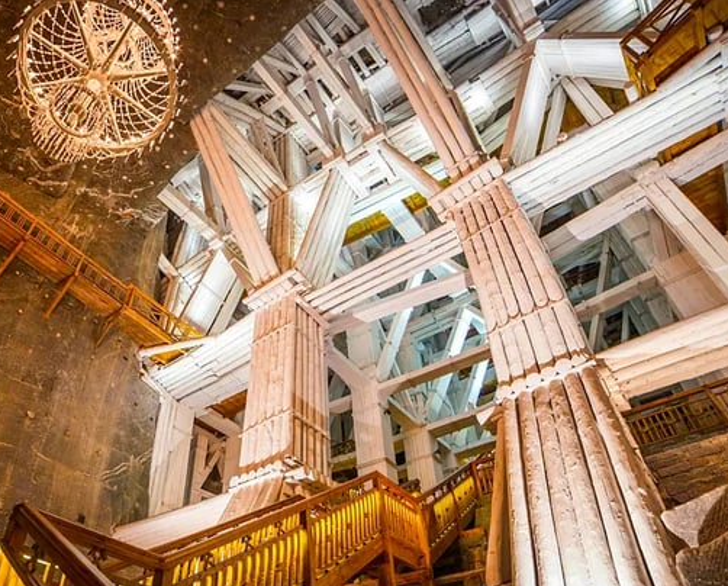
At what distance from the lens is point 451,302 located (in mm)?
13811

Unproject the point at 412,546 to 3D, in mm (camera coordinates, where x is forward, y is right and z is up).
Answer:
(5087, 593, -3060)

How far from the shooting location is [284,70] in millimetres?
11806

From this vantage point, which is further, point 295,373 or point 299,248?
point 299,248

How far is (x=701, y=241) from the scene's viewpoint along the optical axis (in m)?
6.71

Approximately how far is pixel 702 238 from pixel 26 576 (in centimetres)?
854

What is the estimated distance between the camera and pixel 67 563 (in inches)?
77.3

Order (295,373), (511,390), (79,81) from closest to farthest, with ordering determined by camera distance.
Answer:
(511,390) < (79,81) < (295,373)

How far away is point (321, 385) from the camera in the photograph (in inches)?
288

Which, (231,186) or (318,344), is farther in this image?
(231,186)

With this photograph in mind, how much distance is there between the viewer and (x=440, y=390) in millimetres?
12532

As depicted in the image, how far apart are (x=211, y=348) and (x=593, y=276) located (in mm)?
13416

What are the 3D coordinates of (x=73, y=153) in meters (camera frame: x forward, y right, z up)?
(5.92, -3.57, 1.68)

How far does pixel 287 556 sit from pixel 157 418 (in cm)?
715

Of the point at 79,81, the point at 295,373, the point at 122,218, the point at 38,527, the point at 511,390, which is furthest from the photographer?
the point at 122,218

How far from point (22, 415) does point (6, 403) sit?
284mm

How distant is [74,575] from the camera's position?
1884mm

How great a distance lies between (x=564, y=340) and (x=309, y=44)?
337 inches

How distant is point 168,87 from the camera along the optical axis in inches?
227

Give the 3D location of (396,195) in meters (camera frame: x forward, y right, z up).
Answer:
(10.38, 0.77, 2.15)

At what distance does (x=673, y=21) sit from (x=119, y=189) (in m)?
10.3

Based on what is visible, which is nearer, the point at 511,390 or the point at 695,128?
the point at 511,390

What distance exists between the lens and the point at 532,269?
17.7 feet
